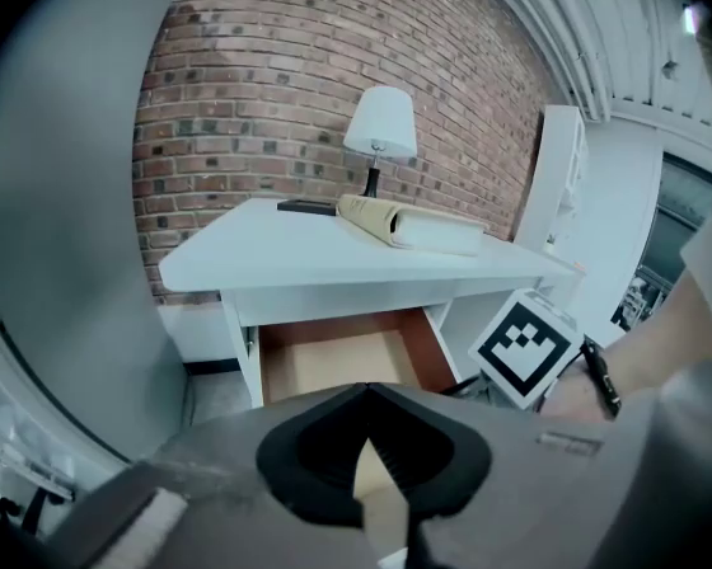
**Question:** How far from the camera would you say the white counter near (267, 254) is in inches?
**Answer:** 5.0

**Question:** How far apart are pixel (190, 361) and the drawer near (329, 354) in real space, point to point in inches?
**Answer:** 32.6

**Question:** Of the two, the drawer near (329, 354) and pixel (360, 206), which one is farther back?
**Answer:** drawer near (329, 354)

**Question:** Less than 90 inches from the camera: is that where pixel (488, 221) is?
**Answer:** Yes.

**Question:** Not the pixel distance, the real one: how far is pixel (305, 259) from the white counter near (267, 254) in inches?
**Answer:** 1.1

**Question:** Length of the straight line joining pixel (200, 236) and pixel (360, 206) in inches?
**Answer:** 7.8

**Question:** how far is pixel (488, 221) from pixel (388, 282) in real life
(Unit: inches)
**Answer:** 48.8

